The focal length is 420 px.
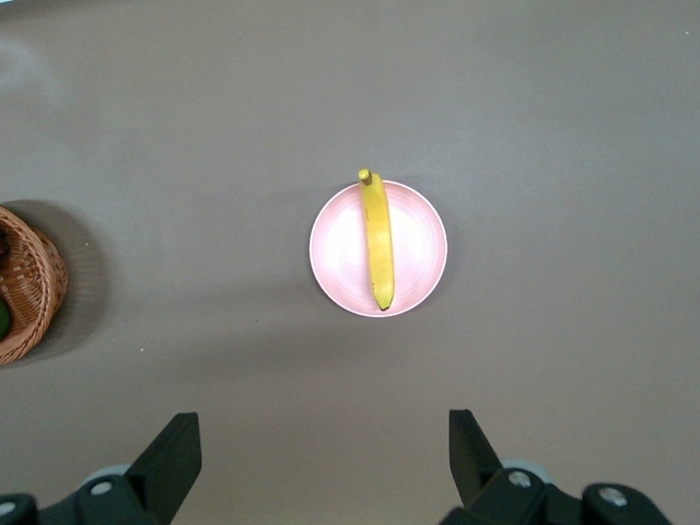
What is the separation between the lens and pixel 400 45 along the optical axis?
599mm

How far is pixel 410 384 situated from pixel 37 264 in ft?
1.805

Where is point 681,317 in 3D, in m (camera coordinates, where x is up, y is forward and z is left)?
(-0.078, 0.613, -0.481)

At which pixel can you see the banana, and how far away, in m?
(377, 241), 0.573 m

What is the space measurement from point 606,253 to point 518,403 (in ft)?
0.840

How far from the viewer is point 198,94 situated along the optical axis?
2.033 feet

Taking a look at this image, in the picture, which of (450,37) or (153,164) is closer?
(450,37)

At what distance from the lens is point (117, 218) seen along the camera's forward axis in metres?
0.643

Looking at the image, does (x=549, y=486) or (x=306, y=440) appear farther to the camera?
(x=306, y=440)

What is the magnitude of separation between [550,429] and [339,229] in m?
0.440

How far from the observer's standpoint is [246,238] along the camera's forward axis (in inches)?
25.03

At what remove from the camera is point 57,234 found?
2.131ft

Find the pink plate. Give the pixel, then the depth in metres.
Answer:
(421,246), 0.612 metres

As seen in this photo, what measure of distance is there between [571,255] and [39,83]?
83.0 centimetres

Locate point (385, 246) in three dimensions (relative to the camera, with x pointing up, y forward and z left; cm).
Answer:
(2.4, 57.6, -4.4)

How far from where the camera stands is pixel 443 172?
0.612 m

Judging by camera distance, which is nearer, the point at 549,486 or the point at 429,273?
the point at 549,486

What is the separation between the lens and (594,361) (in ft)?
2.051

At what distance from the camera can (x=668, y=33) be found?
1.898 ft
